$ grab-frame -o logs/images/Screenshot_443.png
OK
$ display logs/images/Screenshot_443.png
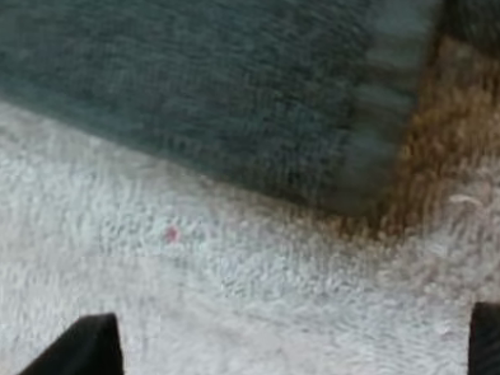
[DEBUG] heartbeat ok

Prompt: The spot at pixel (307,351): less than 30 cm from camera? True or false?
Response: true

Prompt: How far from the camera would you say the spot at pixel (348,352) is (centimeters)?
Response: 18.5 cm

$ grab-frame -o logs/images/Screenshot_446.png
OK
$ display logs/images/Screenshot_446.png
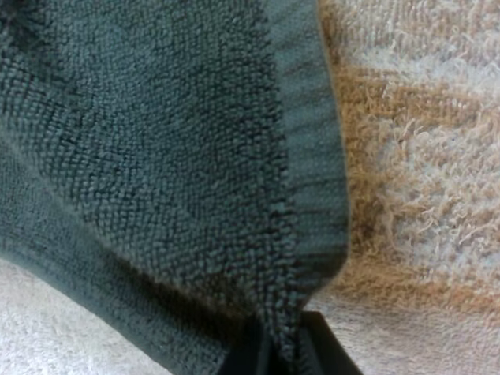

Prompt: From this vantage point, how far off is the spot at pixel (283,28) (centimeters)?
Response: 14.6 cm

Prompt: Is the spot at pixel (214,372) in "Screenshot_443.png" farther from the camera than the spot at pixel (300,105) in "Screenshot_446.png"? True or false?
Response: true

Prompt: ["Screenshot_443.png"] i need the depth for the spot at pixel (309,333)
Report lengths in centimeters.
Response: 18.8 cm

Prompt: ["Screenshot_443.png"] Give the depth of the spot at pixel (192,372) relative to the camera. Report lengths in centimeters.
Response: 19.8 cm

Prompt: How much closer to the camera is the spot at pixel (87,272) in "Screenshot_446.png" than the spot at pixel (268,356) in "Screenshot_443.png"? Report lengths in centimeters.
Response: 3.5 cm

